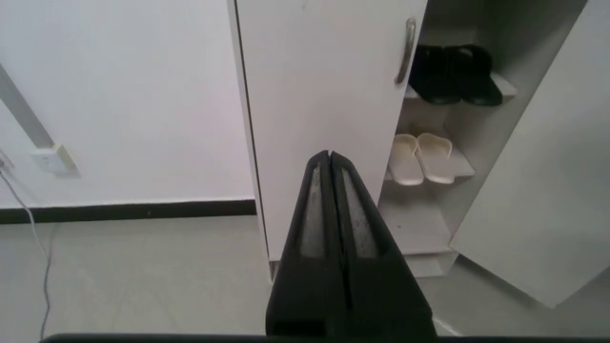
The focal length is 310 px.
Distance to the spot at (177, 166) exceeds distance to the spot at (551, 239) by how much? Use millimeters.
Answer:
309 millimeters.
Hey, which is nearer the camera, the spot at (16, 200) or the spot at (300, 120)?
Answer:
The spot at (300, 120).
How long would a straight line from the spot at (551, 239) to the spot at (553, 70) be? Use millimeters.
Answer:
370 millimeters.
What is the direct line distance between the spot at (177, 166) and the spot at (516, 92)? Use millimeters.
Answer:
910 millimeters.
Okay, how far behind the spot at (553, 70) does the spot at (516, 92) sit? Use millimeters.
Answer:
95 millimeters.
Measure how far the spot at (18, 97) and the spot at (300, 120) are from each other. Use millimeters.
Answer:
777 millimeters.
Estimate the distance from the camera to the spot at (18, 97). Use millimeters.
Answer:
801 millimeters.
